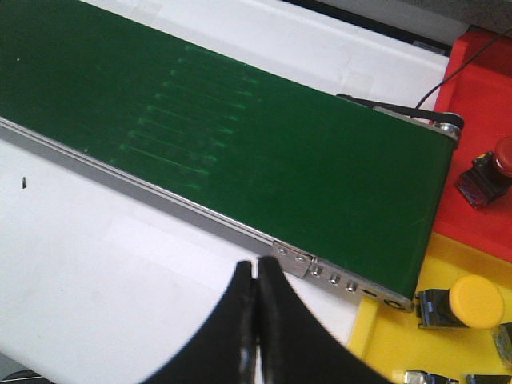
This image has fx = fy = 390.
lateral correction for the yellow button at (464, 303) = right
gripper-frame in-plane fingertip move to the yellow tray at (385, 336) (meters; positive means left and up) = [-0.11, -0.17]
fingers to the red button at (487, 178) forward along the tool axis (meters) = 0.23
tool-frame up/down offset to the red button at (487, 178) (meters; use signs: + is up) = -0.05
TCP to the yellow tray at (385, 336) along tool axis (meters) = 0.17
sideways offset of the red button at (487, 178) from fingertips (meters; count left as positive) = -0.21
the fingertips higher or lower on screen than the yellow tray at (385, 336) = higher
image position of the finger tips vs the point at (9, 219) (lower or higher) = lower
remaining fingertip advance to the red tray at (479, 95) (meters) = 0.35
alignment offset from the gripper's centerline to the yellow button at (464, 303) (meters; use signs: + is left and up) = [-0.15, -0.11]
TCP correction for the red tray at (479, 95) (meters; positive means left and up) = [-0.25, 0.01]
